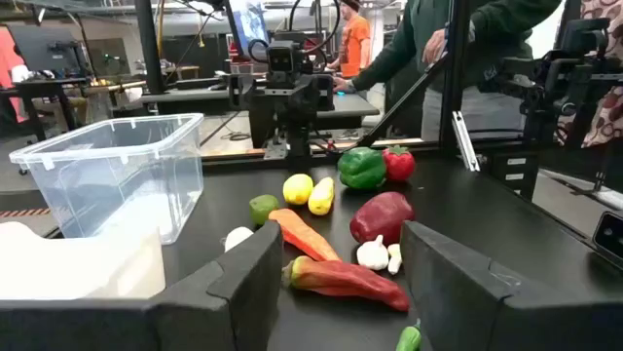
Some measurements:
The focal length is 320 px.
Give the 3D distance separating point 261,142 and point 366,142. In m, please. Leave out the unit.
0.456
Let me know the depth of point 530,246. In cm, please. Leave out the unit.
40.2
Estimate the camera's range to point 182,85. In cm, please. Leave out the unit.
124.7
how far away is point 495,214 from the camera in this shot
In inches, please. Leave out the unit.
18.9
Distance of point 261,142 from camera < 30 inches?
no
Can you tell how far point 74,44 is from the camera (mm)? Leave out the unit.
3776
